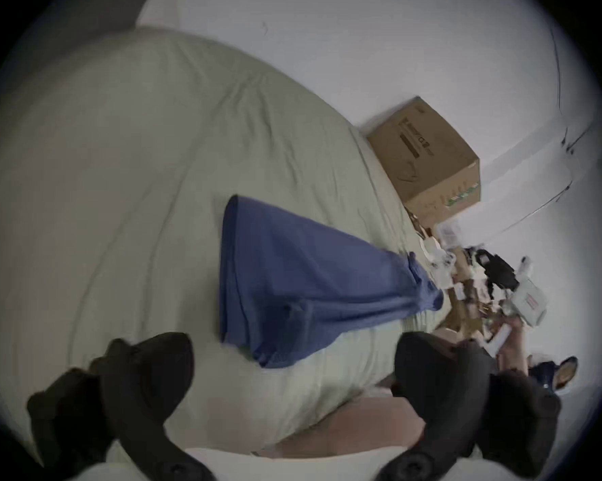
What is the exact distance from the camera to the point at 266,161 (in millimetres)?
264

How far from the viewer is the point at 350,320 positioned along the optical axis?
230 mm

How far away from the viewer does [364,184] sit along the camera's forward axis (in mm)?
535

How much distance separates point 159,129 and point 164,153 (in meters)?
0.04

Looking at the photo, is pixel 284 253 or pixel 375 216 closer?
pixel 284 253

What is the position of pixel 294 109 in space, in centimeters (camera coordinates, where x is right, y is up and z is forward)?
(-1.5, 37.3, 46.8)

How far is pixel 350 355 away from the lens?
0.22 metres

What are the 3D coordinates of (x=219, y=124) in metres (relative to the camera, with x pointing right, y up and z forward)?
(-0.117, 0.171, 0.233)

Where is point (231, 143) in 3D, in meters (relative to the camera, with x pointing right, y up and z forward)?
(-0.094, 0.133, 0.231)

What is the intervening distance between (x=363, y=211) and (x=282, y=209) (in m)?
0.26

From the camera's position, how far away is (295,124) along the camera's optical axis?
16.25 inches

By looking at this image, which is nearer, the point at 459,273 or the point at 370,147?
the point at 370,147

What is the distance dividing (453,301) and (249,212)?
1.58m

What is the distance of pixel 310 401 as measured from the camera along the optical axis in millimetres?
152

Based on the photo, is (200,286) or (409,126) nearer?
(200,286)

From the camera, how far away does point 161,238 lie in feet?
0.42

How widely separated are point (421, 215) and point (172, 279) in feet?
4.12

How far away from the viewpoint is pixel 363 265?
29.9cm

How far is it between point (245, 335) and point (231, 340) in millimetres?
14

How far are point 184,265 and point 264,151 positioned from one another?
0.688 ft

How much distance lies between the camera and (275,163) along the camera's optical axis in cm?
27.6

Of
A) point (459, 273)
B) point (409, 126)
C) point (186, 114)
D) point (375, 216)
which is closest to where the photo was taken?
point (186, 114)

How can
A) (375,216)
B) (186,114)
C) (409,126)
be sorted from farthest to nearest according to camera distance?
1. (409,126)
2. (375,216)
3. (186,114)
